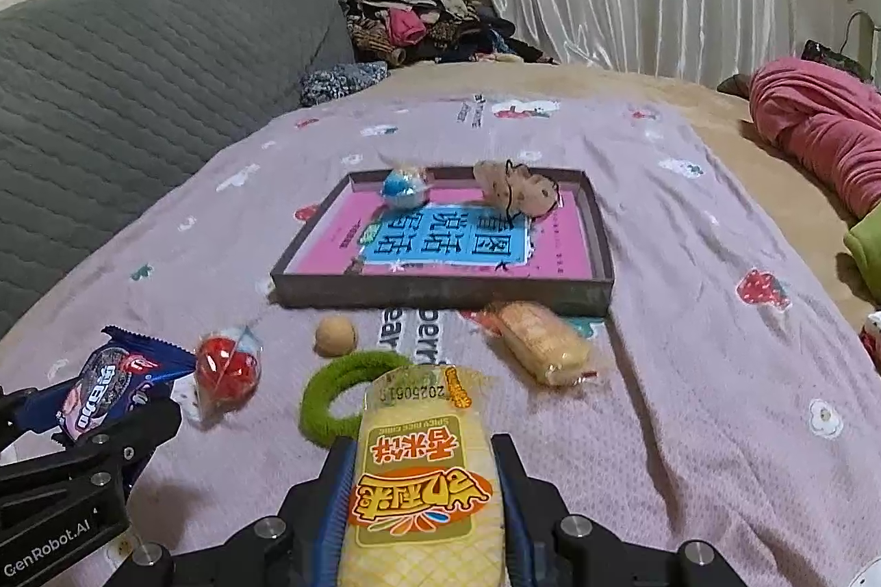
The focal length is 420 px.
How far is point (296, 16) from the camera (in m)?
1.10
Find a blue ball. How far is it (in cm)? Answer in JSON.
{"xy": [405, 186], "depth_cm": 45.0}
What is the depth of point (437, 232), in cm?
43.5
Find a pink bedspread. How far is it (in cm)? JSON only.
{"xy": [737, 408], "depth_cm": 22.2}
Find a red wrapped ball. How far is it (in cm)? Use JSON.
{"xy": [227, 371], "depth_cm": 26.8}
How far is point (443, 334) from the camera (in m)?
0.33
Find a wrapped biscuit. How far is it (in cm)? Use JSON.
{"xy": [542, 343], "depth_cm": 26.0}
